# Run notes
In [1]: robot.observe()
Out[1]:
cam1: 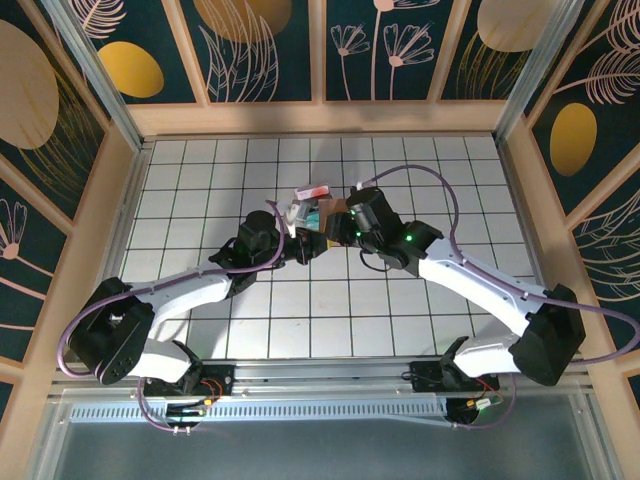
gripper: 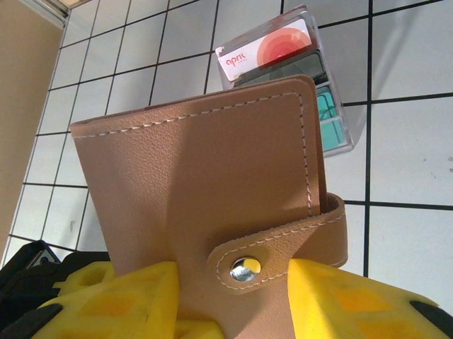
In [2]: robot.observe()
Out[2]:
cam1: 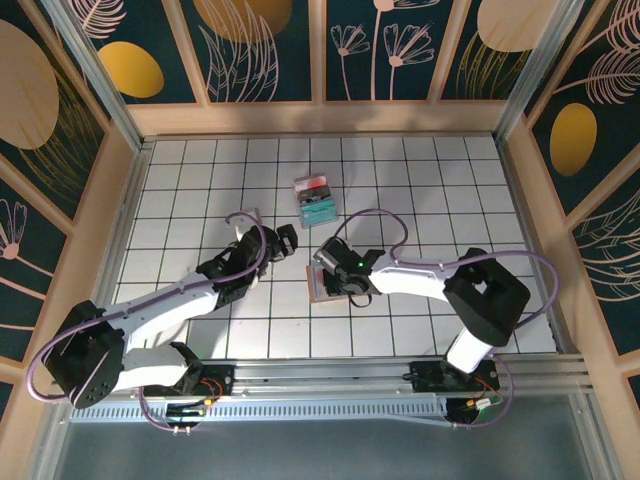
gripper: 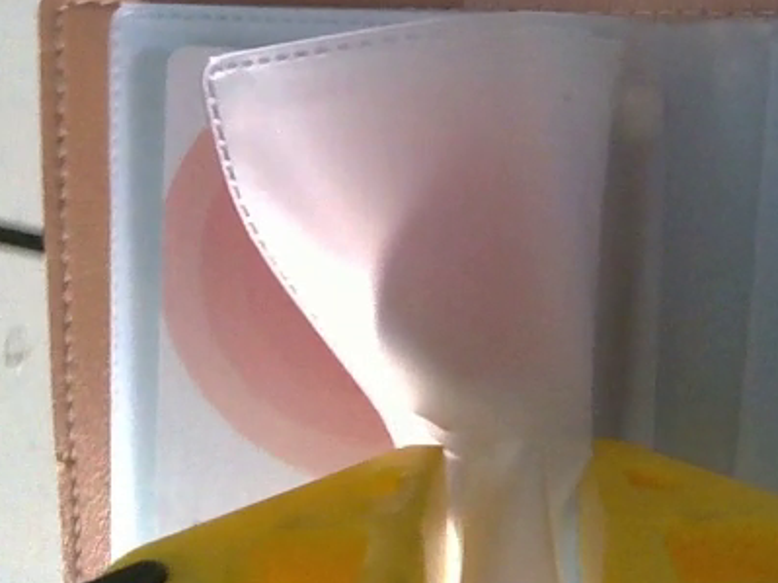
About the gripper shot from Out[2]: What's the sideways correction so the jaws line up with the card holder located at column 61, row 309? Left by 6.8 centimeters
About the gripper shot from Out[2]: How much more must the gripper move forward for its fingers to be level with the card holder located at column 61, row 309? About 2.9 centimeters
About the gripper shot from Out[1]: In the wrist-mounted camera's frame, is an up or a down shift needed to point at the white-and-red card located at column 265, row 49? Up
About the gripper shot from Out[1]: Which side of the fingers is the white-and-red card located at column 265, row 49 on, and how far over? Right by 3.4 centimeters
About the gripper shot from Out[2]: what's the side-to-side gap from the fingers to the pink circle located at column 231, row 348 Left by 4.0 centimeters
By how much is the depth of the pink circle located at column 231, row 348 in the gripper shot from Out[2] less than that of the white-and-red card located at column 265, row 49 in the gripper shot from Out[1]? 15.4 centimeters
